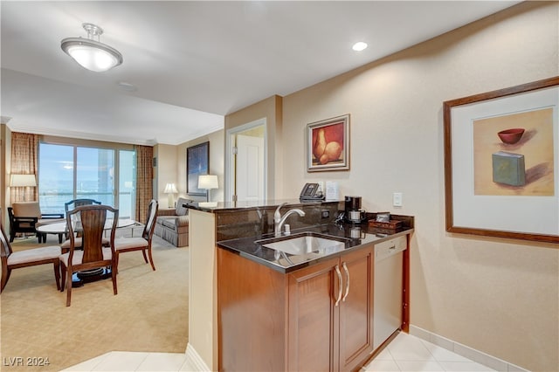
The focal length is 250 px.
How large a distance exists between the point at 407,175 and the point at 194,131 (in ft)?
17.9

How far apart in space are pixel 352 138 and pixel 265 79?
1.15 m

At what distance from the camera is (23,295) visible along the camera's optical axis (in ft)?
9.04

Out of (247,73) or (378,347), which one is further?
(247,73)

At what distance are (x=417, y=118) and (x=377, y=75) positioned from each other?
58 cm

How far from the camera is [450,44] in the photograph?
6.17ft

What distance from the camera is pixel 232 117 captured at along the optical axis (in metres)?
3.93

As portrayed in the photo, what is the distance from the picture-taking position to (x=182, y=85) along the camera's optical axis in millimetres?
2844

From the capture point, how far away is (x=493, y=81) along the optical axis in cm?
169

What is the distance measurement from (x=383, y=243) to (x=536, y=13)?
1724 millimetres

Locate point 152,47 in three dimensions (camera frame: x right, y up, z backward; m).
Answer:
(-1.06, 1.16, -2.07)

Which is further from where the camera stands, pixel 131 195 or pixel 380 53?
pixel 131 195

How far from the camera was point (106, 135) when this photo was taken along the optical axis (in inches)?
270

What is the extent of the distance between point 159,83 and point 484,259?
3415mm

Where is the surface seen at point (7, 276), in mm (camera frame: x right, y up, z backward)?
(-2941, -977, -2678)

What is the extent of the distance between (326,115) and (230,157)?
181 cm

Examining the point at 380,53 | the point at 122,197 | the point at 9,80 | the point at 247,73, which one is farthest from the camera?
the point at 122,197

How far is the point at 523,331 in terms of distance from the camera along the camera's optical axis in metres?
1.58

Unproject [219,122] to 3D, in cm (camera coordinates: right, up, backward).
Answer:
(-131, 139, -544)

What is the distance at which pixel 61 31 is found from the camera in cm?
184

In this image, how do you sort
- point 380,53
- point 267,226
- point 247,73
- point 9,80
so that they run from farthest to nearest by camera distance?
point 9,80 → point 247,73 → point 380,53 → point 267,226

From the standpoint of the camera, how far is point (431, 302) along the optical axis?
1971 mm
